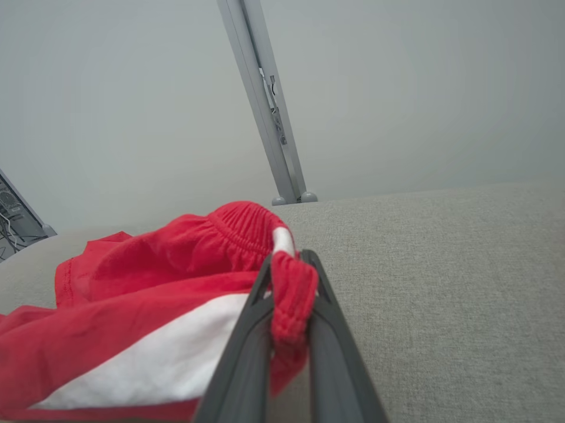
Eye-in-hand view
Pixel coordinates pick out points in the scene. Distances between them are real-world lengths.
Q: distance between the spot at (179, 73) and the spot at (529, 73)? approx. 25.1 in
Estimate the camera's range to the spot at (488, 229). approx. 10.0 in
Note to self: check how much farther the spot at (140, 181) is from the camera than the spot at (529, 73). approx. 14.6 in
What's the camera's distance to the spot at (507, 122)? approx. 19.9 in
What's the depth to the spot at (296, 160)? approx. 26.7 in
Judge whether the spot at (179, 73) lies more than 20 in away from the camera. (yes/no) yes
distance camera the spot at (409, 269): approx. 9.1 in
